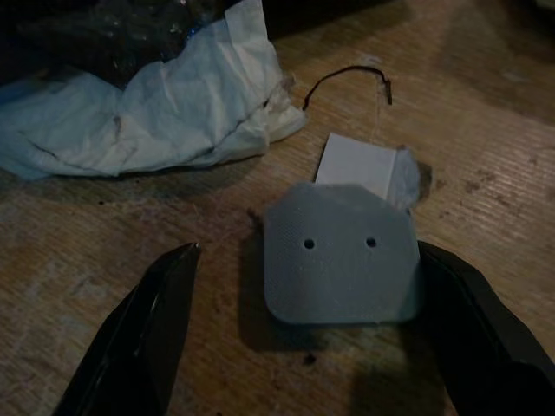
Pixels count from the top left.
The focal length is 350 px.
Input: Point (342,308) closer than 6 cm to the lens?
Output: No.
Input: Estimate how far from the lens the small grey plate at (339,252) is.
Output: 9.6 cm.
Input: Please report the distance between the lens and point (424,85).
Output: 15.4 cm.
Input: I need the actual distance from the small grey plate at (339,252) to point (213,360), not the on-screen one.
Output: 4.7 cm.
